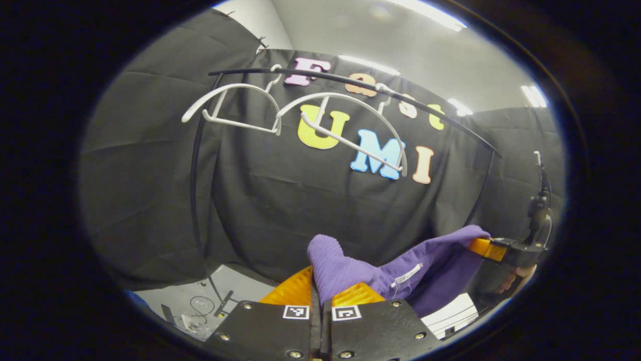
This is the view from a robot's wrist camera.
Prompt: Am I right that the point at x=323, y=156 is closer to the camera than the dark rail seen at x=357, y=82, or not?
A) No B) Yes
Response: A

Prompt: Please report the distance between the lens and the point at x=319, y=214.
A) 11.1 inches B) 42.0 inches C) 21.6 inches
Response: B

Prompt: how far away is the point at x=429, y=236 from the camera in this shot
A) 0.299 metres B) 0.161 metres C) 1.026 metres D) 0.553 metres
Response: C

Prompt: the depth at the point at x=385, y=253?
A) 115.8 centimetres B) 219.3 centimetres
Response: A

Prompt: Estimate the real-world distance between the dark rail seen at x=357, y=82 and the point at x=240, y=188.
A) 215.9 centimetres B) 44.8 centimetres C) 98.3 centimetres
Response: C

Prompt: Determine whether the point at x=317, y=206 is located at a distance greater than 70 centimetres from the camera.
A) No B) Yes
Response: B

